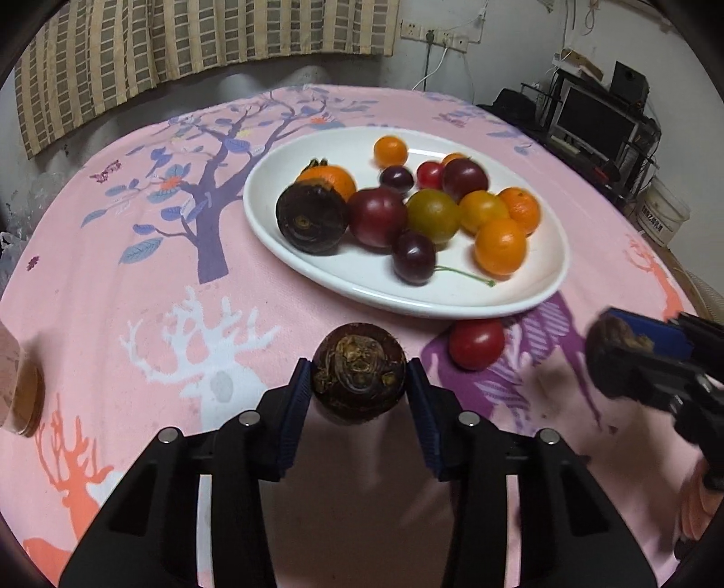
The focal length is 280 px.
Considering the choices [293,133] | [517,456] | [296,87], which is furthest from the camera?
[296,87]

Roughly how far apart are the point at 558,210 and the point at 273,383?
342mm

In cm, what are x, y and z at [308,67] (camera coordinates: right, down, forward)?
(-17.8, -82.4, 72.8)

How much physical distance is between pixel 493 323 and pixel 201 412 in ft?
0.504

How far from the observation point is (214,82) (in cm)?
63.9

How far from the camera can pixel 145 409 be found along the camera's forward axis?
0.108 m

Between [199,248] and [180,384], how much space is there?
0.345ft

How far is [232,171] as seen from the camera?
0.251 metres

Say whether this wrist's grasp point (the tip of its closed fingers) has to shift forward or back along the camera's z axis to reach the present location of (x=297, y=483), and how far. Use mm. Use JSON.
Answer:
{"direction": "back", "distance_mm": 30}

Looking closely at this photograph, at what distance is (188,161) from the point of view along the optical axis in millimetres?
267

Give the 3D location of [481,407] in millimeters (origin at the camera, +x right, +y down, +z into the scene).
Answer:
(64, 57, 127)

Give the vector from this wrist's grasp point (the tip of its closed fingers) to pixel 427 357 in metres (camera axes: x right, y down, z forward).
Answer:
(0.037, -0.003, 0.013)

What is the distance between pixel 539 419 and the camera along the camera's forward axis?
12.1 centimetres

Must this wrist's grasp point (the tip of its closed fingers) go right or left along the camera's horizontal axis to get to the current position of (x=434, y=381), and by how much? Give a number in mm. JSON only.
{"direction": "right", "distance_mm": 40}

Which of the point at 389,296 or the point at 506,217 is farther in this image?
the point at 506,217

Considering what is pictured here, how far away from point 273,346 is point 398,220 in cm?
10.2

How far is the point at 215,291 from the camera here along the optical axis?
15.8cm

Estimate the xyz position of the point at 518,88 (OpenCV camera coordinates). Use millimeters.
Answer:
(834, -1090, 953)

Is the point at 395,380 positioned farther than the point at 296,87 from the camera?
No

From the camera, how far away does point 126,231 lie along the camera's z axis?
7.45 inches

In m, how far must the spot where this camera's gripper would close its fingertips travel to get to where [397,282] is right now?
0.060

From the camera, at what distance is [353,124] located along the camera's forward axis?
0.353 meters

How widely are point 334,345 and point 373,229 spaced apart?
0.079m

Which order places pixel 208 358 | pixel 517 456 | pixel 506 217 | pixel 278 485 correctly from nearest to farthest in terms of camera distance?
pixel 517 456 < pixel 278 485 < pixel 208 358 < pixel 506 217

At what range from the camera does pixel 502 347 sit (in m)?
0.129

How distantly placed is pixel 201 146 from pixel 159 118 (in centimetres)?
72.8
